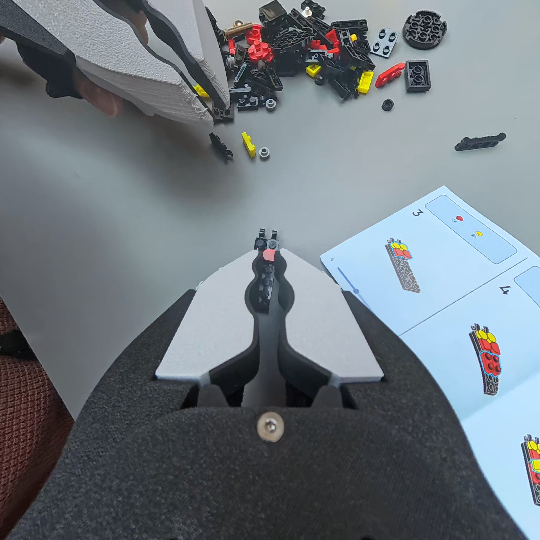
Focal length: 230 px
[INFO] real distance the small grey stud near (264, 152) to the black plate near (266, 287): 10.2 centimetres
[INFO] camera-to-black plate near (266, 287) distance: 14.5 centimetres
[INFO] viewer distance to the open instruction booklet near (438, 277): 13.5 centimetres
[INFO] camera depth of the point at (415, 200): 15.8 centimetres
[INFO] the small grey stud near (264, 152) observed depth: 16.9 centimetres
